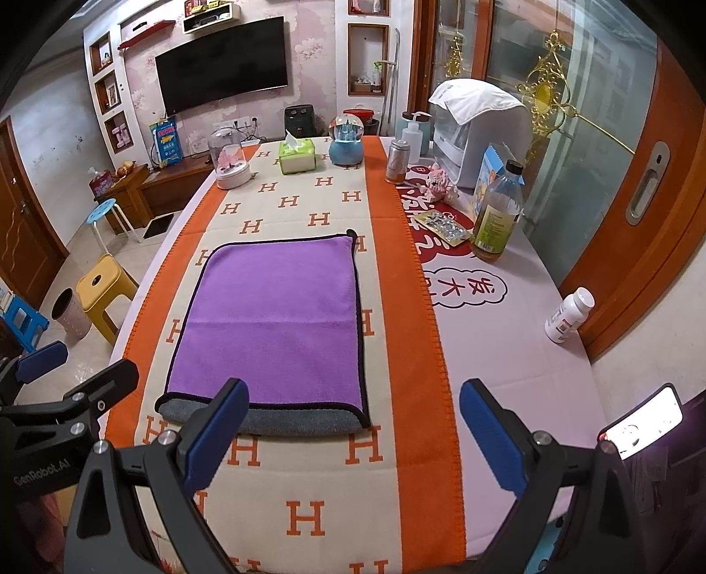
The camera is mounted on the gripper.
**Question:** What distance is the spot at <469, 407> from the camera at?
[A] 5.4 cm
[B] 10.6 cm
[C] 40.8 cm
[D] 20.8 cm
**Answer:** [B] 10.6 cm

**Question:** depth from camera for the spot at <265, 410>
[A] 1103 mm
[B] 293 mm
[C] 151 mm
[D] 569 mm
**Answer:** [B] 293 mm

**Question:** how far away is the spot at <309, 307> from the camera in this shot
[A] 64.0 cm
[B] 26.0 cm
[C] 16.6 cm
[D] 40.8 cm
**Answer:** [D] 40.8 cm

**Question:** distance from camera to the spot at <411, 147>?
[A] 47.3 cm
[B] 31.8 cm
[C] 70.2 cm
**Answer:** [C] 70.2 cm

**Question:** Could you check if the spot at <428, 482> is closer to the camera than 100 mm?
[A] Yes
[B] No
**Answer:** [B] No

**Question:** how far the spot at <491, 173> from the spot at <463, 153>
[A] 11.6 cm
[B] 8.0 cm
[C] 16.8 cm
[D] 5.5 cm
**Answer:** [C] 16.8 cm

